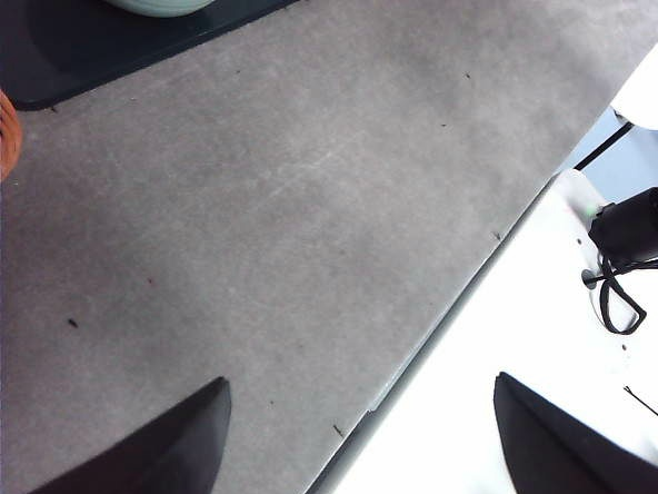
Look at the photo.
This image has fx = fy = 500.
the wicker basket at column 11, row 130 side relative to gripper (left/right) - Left.
Vertical fingertip aim correction toward the wicker basket at column 11, row 130 (wrist cam) - Up.
